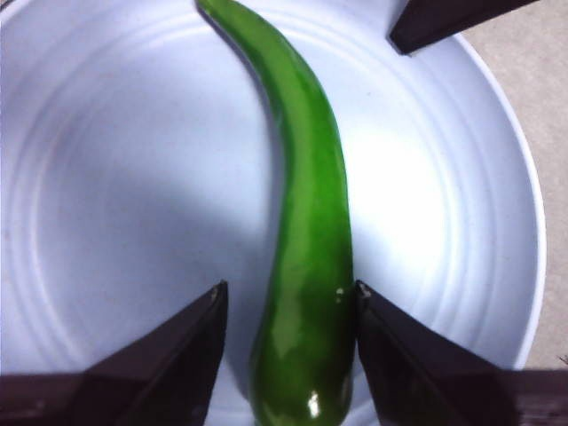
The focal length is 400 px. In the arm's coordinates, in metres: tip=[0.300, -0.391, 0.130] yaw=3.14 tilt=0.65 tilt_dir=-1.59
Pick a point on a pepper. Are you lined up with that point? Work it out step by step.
Pepper: at (306, 257)
Spot straight below the gripper: (290, 294)
Offset right in the image ≈ 0.006 m
Offset up in the image ≈ 0.011 m
Image right, in the arm's axes = (cos(yaw), sin(yaw)) = (cos(3.14), sin(3.14)) = (-1.000, 0.002)
Image up, in the arm's axes = (-sin(yaw), cos(yaw)) = (-0.002, -1.000)
Move = offset right × image right + offset up × image up = 0.006 × (-1.000, 0.002) + 0.011 × (-0.002, -1.000) = (-0.006, -0.011) m
Target = tip + move = (0.300, -0.391) + (-0.006, -0.011) = (0.294, -0.402) m
Distance to move = √((-0.006)² + (-0.011)²) = 0.013 m
Lined up (within 0.02 m)? 0.013 < 0.02, so yes
